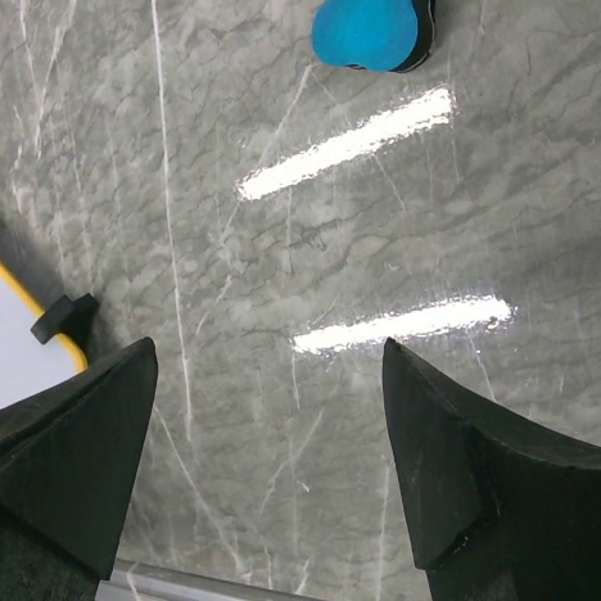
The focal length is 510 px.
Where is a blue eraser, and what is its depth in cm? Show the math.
Location: (375, 28)
Edges: (312, 28), (433, 28)
Span in the image = 433 - 312 = 121 px
Real span ≈ 4.1 cm
Distance = focal length × real span / span in the image = 510 × 4.1 / 121 = 17.3 cm
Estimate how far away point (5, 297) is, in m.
0.325
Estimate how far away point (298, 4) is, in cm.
19.6
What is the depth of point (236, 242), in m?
0.247
